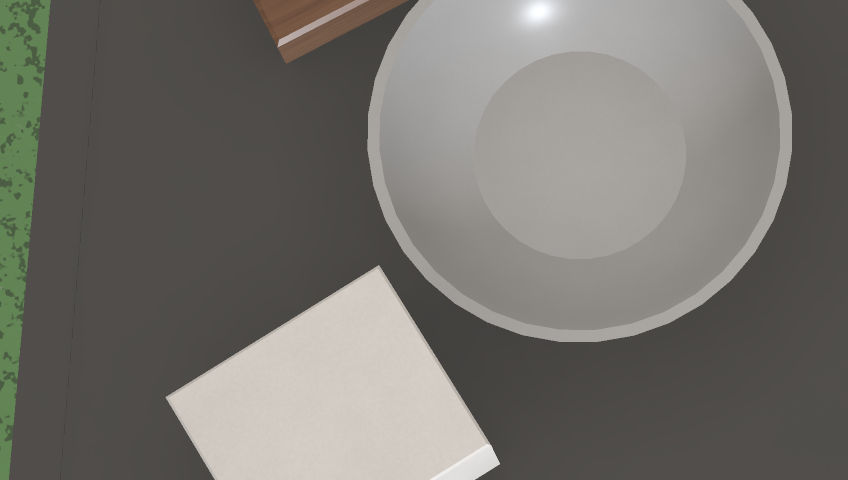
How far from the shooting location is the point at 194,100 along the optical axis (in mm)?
668

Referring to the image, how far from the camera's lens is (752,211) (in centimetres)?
62.7

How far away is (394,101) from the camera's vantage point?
2.091ft

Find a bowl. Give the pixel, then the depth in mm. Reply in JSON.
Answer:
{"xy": [579, 156], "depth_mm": 655}

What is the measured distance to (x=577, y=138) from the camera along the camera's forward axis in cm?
65.5

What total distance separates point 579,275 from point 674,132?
0.149ft

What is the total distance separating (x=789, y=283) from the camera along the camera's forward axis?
0.649 metres

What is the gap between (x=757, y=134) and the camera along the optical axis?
634 millimetres

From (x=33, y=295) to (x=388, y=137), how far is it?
106 millimetres

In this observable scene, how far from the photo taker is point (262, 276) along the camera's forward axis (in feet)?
2.163

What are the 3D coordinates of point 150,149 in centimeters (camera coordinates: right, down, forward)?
(-7.2, -2.4, 66.7)

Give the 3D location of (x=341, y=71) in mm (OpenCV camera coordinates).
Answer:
(-22, -45, 667)

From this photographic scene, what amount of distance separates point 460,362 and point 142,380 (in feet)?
0.273

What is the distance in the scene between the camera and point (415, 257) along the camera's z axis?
62.4 cm

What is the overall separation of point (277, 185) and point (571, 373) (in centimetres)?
9.2
